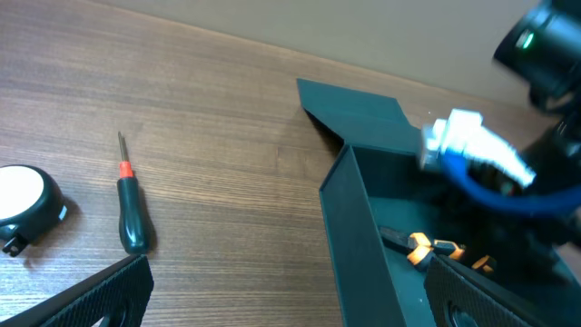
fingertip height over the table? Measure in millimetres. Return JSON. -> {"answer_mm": 164}
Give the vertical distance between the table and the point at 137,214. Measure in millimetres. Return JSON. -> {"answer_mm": 19}
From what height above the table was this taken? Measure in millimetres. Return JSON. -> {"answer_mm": 253}
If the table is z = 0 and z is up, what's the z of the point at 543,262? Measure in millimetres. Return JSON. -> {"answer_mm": 112}
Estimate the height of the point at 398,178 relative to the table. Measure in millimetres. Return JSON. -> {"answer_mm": 37}
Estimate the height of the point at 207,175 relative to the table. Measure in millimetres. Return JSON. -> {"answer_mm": 0}
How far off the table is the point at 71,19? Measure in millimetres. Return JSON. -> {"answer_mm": 0}
